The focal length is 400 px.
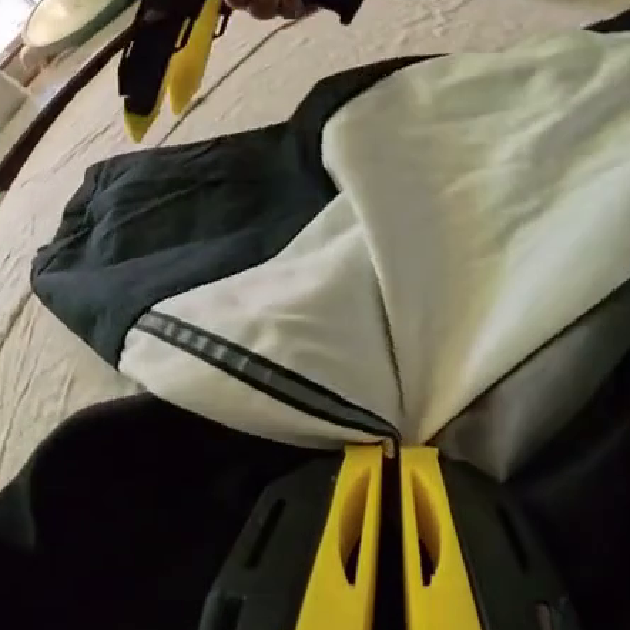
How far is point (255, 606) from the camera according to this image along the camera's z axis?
62 mm

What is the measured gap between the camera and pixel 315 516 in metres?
0.085

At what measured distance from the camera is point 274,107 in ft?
1.198

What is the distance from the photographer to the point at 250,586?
0.067 metres

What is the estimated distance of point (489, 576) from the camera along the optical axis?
6.2cm

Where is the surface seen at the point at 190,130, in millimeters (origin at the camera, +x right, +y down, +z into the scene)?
(-131, -196, 405)

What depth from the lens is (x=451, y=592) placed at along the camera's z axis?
6.0 centimetres

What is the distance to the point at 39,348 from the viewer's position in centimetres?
35.6

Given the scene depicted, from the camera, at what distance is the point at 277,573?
0.070 metres

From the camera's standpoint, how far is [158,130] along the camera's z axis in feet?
1.436
